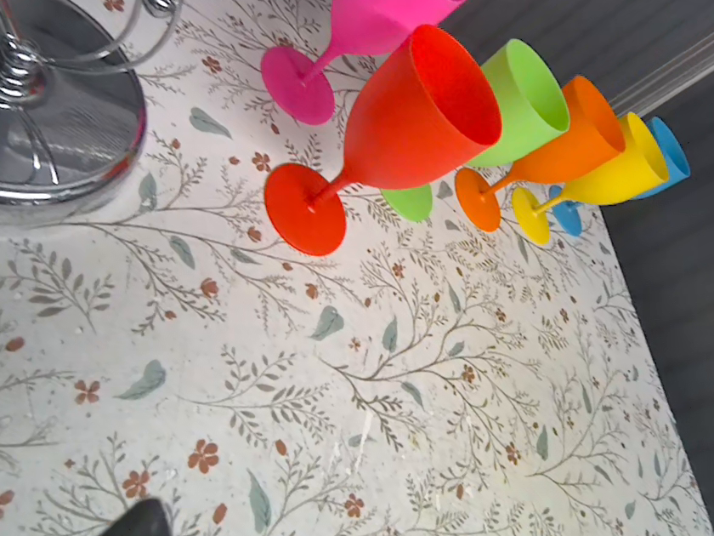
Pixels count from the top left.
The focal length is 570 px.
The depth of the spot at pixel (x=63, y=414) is 31 cm.
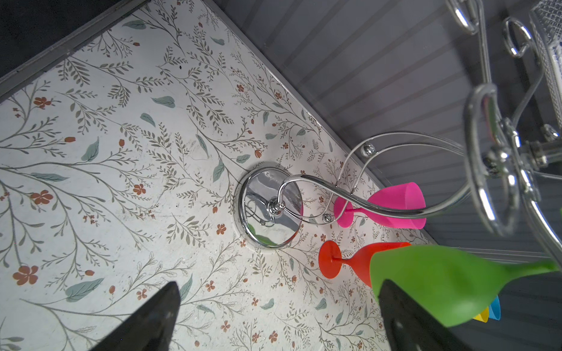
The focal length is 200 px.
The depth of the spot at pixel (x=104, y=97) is 28 cm.
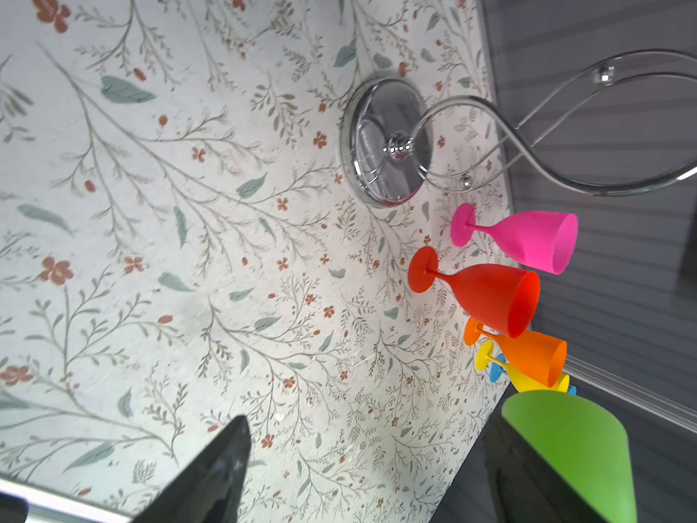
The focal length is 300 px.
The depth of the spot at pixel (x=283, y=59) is 29 cm.
